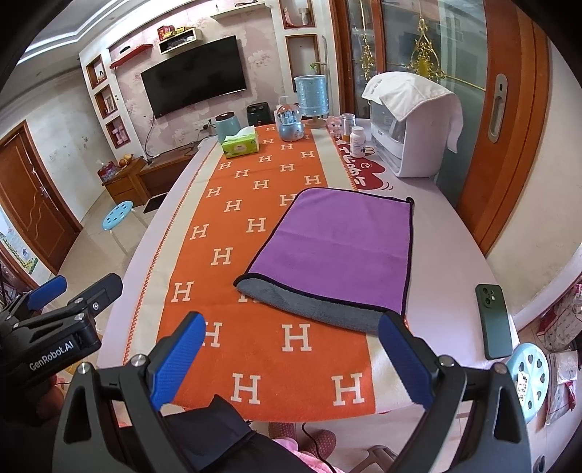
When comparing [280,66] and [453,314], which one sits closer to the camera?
[453,314]

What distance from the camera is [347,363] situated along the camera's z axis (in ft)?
0.950

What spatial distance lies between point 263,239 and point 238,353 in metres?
0.245

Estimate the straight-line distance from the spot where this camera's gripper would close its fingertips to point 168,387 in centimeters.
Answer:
8.3

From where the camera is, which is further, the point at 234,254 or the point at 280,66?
the point at 280,66

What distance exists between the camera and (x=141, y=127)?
1910 mm

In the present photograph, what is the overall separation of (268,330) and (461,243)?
0.447m

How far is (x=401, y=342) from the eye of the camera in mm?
86

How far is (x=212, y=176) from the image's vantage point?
712 millimetres

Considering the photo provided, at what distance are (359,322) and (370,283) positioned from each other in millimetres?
82

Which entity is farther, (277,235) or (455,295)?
(277,235)

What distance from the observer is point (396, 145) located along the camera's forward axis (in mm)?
505

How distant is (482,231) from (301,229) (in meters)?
0.432

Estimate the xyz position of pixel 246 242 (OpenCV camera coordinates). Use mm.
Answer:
(-99, -15, 476)

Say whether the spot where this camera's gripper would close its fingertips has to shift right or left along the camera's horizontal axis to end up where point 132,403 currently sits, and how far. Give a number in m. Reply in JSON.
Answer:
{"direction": "left", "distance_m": 0.053}

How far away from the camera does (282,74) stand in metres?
1.658

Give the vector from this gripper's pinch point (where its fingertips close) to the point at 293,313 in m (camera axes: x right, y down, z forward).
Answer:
(0.000, 0.067, 0.222)

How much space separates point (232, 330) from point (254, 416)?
0.149 m

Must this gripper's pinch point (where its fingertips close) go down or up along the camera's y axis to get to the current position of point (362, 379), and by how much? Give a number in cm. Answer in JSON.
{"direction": "down", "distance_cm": 14.9}

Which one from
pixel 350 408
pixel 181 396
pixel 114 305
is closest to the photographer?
pixel 350 408

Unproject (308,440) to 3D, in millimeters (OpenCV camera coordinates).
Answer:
(73, 845, 714)

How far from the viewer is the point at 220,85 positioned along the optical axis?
5.597ft

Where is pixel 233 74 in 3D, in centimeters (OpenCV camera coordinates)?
(-57.4, -173.0, 162.8)

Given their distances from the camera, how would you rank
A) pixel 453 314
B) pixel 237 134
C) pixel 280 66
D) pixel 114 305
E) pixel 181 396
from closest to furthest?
pixel 181 396 → pixel 453 314 → pixel 114 305 → pixel 237 134 → pixel 280 66

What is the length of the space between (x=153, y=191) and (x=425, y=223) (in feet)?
8.918

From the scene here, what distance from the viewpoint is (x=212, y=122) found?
6.735ft

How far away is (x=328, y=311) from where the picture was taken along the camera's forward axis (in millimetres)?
334
